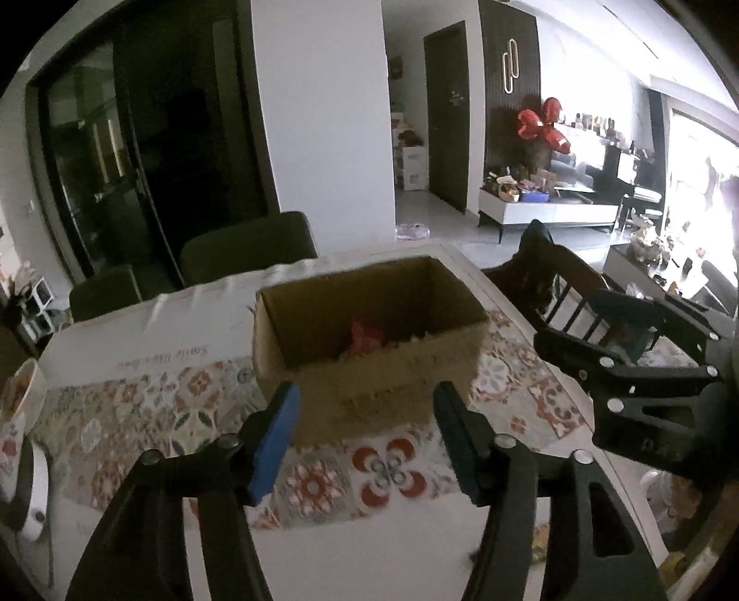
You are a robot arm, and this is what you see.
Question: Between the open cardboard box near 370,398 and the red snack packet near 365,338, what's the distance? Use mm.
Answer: The Euclidean distance from the open cardboard box near 370,398 to the red snack packet near 365,338 measures 124 millimetres.

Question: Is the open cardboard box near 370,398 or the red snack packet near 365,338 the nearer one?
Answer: Between the open cardboard box near 370,398 and the red snack packet near 365,338, the one closer to the camera is the open cardboard box.

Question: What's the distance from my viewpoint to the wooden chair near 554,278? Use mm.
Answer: The wooden chair near 554,278 has a depth from the camera of 605 millimetres.

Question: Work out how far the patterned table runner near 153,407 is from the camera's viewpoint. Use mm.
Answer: By my estimate, the patterned table runner near 153,407 is 375 millimetres from the camera.

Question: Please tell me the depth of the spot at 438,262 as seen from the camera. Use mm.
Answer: The depth of the spot at 438,262 is 356 millimetres.

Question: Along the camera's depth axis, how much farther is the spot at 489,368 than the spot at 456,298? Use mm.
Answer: The depth offset of the spot at 489,368 relative to the spot at 456,298 is 72 millimetres.

